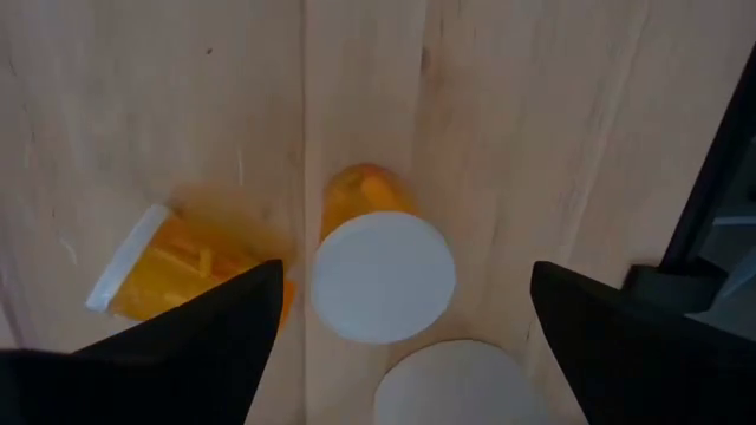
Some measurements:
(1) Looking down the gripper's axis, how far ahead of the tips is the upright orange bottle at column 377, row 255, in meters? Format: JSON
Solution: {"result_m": 0.006}
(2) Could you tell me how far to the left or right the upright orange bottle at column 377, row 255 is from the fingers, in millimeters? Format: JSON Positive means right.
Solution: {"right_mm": -11}
